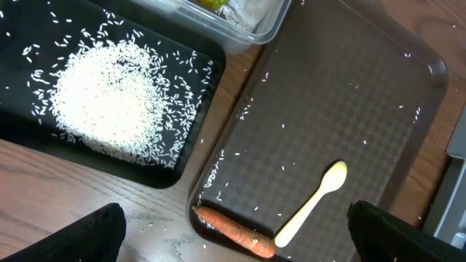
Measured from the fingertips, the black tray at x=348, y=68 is 0.343m away.
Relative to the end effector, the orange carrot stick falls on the right.
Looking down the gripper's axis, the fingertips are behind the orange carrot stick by 0.155m.
